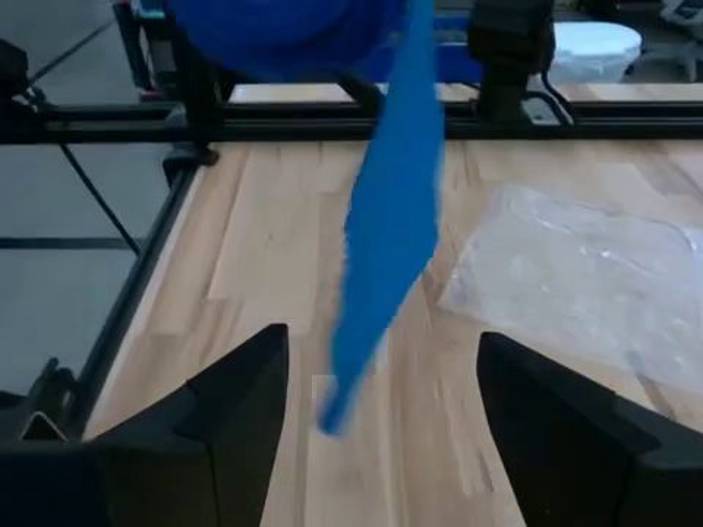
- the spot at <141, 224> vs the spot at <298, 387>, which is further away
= spot at <141, 224>
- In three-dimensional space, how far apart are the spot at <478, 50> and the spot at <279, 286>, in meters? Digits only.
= 0.356
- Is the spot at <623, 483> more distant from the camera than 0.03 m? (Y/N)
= Y
